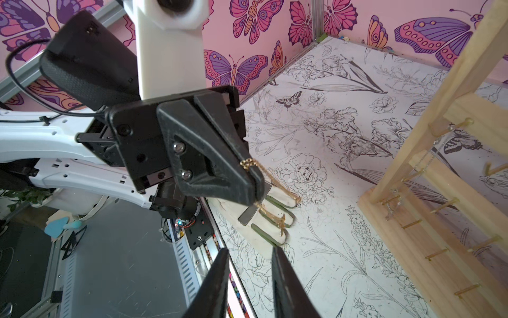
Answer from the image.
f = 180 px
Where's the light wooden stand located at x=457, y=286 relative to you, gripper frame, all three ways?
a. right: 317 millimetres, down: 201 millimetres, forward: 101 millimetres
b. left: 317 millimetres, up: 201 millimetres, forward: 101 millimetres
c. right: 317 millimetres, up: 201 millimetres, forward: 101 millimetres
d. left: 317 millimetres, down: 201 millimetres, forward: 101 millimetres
a.
